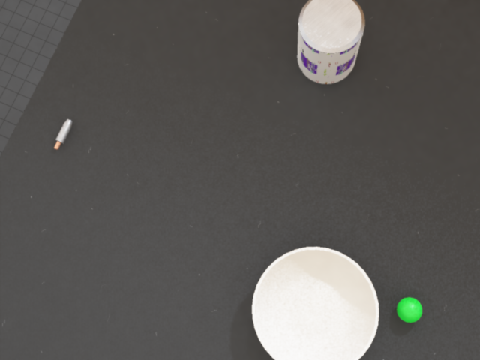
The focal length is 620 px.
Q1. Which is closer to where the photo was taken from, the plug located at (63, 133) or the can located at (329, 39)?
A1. can

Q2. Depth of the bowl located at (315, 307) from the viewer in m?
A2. 0.743

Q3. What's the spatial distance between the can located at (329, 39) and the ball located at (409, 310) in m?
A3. 0.320

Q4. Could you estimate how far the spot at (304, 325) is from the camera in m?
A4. 0.740

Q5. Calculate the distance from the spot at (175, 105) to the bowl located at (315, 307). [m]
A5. 0.311

